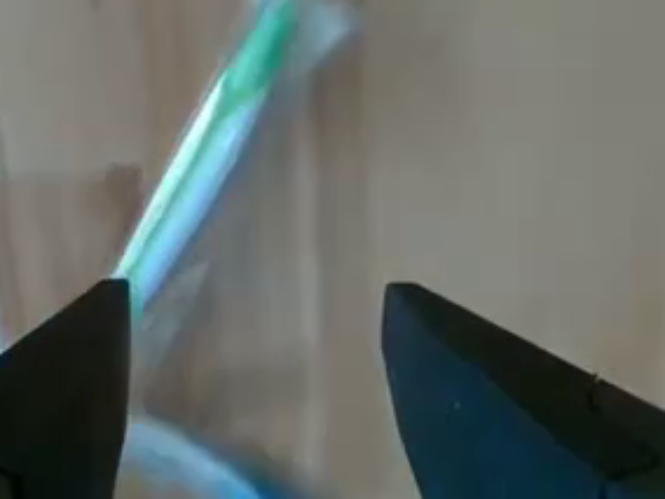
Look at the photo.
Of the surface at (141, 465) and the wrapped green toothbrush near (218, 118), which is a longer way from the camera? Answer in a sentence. Of the surface at (141, 465) and the wrapped green toothbrush near (218, 118), the camera is farther from the surface at (141, 465).
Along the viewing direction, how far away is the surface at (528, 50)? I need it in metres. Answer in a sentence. The range from the camera to the surface at (528, 50) is 0.181 m.
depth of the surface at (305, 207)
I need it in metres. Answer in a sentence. The range from the camera to the surface at (305, 207) is 0.188 m.
